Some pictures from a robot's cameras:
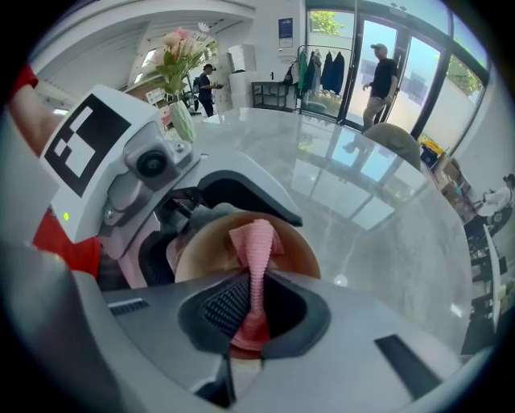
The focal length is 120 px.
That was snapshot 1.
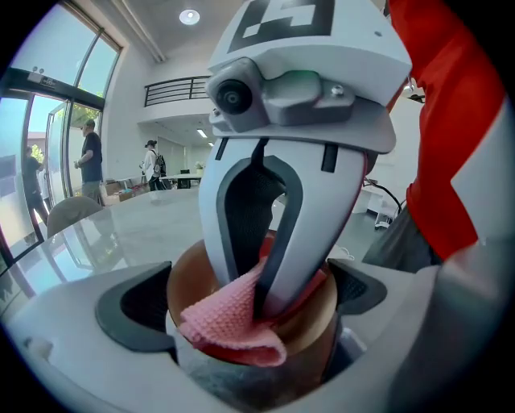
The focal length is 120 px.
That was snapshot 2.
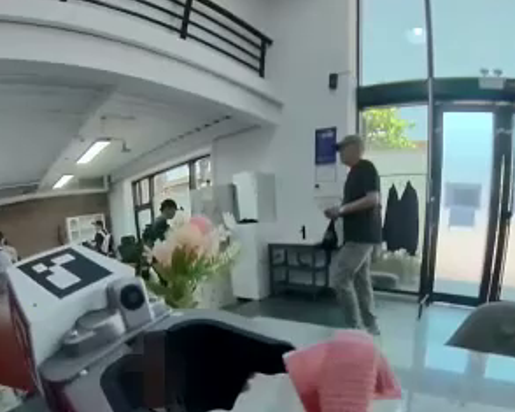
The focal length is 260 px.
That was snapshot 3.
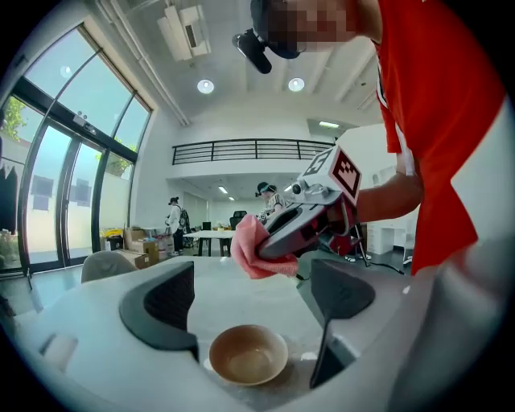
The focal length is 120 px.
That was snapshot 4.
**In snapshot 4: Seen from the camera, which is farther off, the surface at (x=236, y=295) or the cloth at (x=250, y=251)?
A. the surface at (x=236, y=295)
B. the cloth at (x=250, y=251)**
A

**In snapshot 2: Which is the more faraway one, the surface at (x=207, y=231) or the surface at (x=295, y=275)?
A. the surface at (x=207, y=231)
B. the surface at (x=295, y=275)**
A

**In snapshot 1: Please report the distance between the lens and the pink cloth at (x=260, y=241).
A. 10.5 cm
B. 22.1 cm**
A

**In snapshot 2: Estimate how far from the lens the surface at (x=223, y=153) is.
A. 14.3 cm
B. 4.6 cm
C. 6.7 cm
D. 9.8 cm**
D

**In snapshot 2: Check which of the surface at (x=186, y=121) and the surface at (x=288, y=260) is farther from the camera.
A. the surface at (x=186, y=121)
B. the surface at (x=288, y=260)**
A

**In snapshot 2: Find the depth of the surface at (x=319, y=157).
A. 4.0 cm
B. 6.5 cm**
B

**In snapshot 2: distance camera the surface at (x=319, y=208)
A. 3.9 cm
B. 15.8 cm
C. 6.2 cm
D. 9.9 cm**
C

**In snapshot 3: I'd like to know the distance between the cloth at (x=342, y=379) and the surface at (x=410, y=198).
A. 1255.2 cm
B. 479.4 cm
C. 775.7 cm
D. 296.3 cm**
D

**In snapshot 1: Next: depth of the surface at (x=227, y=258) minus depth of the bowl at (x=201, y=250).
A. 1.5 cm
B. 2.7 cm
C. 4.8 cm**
B

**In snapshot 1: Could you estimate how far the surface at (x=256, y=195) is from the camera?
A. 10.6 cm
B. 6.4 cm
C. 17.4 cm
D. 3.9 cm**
A

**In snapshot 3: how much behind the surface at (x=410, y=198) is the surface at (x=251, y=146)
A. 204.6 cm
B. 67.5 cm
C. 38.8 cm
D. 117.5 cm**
D

